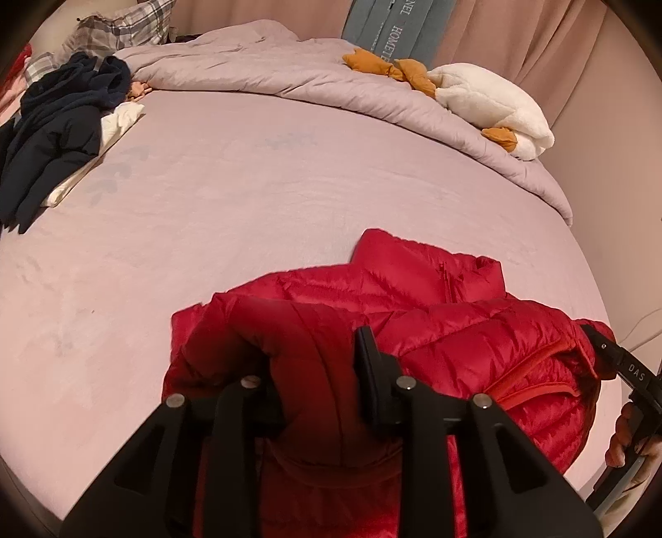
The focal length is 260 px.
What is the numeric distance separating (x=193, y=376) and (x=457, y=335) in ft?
0.513

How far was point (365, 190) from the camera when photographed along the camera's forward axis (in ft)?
1.130

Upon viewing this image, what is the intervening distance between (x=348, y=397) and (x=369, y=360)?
0.016 m

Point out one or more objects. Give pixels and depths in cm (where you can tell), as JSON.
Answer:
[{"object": "plush goose", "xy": [488, 104], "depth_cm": 52.1}, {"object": "rolled-back duvet", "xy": [257, 70], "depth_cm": 44.3}, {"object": "puffer jacket", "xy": [414, 323]}, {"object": "bedsheet", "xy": [248, 199], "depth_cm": 28.1}, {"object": "red jacket", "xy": [435, 315]}]

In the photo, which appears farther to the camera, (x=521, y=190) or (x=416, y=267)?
(x=521, y=190)

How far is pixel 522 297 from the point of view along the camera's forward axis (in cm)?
31.0

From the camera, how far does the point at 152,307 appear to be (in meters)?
0.183

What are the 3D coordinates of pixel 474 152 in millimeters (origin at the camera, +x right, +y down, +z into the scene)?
(380, -312, 547)

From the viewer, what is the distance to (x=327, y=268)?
215 millimetres

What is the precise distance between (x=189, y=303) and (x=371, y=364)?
6.95 inches

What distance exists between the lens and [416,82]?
60.9 cm

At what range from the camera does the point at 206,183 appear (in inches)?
11.06

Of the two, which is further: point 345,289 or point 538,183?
point 538,183

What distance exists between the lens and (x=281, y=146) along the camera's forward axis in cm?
36.2

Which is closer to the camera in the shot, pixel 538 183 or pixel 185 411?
pixel 185 411

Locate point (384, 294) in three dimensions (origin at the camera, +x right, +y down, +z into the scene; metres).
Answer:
(0.047, 0.022, 0.220)

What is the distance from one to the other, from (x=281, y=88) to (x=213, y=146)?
0.274m

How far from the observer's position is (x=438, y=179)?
16.79 inches
